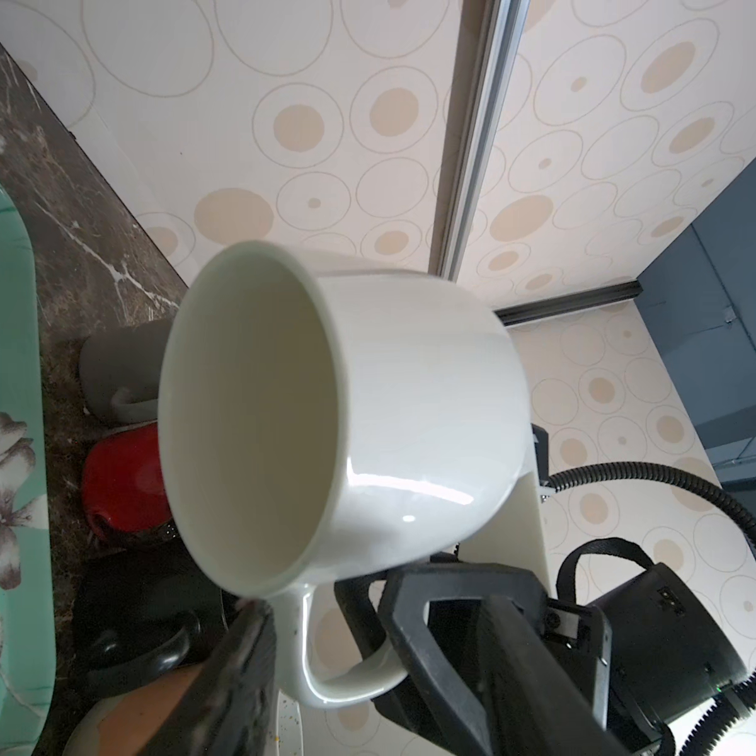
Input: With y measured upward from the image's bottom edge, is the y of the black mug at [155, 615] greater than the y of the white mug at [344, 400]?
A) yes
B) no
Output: B) no
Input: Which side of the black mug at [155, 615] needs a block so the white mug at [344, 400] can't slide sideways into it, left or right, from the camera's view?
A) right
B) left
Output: A) right
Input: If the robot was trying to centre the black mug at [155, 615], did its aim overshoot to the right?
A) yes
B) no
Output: A) yes
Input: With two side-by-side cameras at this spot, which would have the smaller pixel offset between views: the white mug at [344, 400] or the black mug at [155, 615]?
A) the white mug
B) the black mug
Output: B) the black mug
